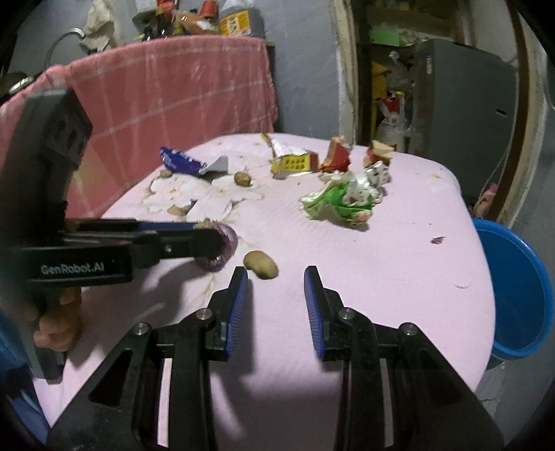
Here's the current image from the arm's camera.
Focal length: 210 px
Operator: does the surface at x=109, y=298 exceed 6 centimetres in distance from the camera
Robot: yes
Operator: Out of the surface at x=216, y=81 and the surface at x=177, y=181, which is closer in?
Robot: I'd say the surface at x=177, y=181.
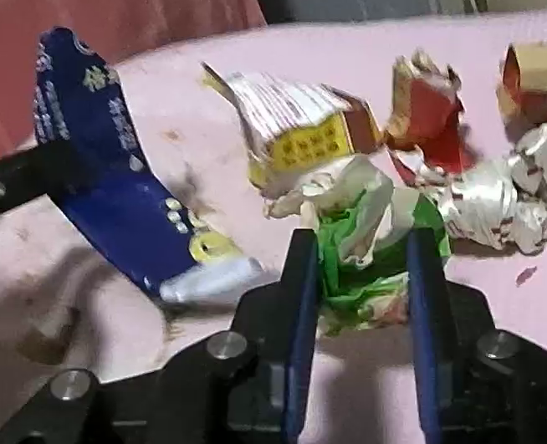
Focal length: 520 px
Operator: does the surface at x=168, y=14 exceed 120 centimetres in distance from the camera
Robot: no
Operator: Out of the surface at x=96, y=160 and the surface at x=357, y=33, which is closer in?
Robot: I'd say the surface at x=96, y=160.
